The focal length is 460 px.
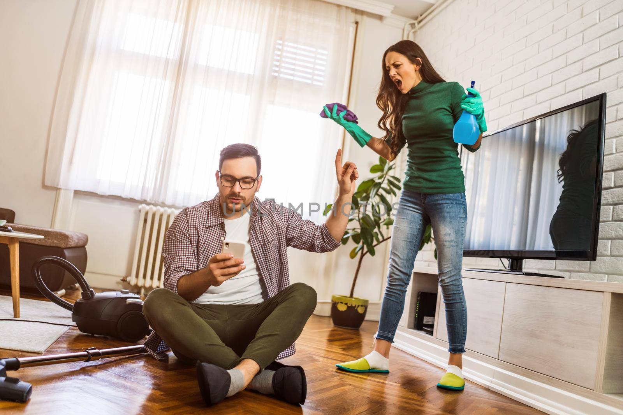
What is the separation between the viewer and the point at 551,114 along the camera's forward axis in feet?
6.73

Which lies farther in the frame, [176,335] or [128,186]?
[128,186]

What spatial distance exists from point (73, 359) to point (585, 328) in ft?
5.43

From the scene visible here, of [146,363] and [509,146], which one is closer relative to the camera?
[146,363]

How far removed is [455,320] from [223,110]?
2638 millimetres

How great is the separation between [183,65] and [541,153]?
2.79 m

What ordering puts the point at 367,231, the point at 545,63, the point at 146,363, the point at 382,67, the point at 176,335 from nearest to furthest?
the point at 176,335 < the point at 146,363 < the point at 382,67 < the point at 545,63 < the point at 367,231

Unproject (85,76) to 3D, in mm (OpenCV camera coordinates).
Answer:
(-1744, -1014, 3586)

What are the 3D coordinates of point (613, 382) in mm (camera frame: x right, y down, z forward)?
(957, 556, 1474)

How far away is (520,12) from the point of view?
278cm

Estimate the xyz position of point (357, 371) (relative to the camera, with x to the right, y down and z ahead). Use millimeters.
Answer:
(178, 639, 1810)

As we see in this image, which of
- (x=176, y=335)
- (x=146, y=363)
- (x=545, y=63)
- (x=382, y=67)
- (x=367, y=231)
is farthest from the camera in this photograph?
(x=367, y=231)

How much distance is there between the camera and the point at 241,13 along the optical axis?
12.6 feet

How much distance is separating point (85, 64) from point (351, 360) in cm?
303

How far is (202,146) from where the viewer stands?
12.2 ft

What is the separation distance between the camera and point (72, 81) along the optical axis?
3.59m

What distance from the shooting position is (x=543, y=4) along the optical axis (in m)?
2.58

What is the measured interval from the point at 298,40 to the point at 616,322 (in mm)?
3227

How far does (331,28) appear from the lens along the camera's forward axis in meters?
4.04

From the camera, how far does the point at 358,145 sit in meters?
4.11

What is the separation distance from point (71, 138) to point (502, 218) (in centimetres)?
309

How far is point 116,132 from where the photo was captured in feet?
11.8
